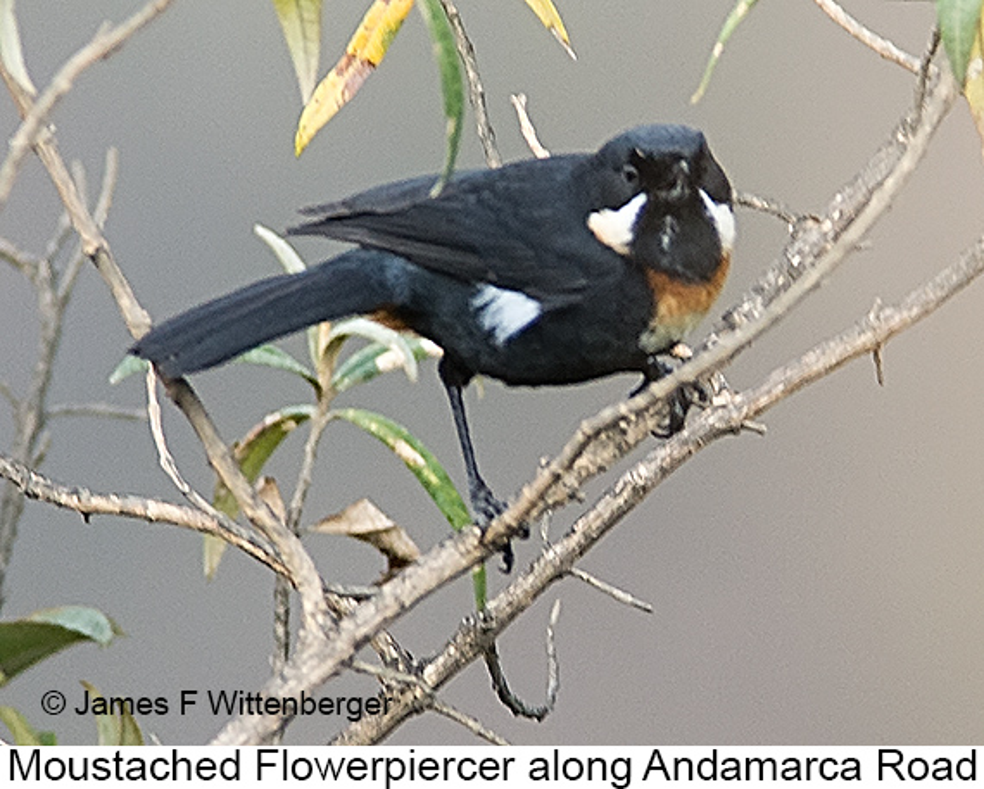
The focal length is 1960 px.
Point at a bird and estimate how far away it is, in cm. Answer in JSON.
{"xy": [503, 270], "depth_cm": 41.7}
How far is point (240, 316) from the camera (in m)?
0.393
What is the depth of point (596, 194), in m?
0.408
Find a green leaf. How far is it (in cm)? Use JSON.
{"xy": [423, 475], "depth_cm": 40.7}
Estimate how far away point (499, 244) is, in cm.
41.9
